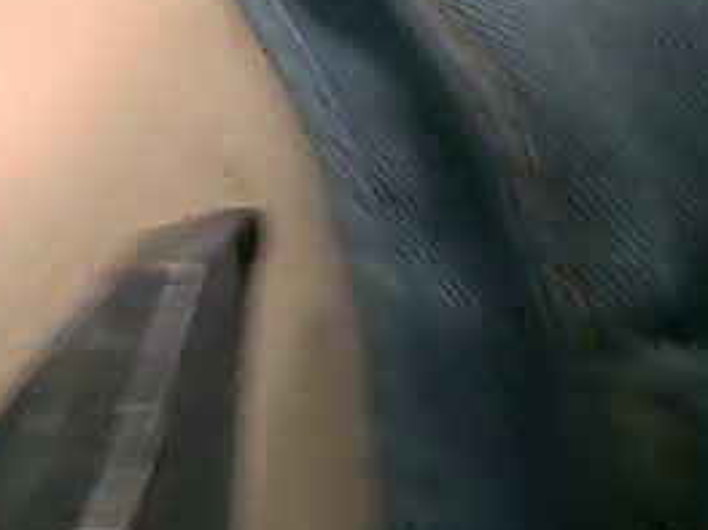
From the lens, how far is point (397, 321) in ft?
0.33

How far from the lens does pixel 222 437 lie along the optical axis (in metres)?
0.08

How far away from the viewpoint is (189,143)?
0.451 ft

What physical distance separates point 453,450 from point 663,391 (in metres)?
0.02

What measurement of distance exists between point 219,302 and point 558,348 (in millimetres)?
32

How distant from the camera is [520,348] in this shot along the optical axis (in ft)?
0.32

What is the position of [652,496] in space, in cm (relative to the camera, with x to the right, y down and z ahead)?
(2.6, 2.0, 9.3)

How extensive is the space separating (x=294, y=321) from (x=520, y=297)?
24mm

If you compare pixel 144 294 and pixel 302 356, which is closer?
pixel 144 294

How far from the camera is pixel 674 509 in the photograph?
0.302 feet

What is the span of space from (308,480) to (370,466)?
1.0cm

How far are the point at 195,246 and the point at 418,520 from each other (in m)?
0.03

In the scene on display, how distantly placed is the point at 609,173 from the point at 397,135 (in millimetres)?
21

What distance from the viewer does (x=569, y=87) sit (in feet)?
0.33

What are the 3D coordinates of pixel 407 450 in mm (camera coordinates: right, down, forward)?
(5, 16, 97)

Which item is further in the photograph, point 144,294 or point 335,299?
point 335,299

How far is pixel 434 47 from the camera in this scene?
10.1 centimetres

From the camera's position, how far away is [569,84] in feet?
0.33

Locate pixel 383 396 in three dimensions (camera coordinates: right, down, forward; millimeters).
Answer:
(3, 12, 98)

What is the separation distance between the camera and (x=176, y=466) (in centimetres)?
6.9
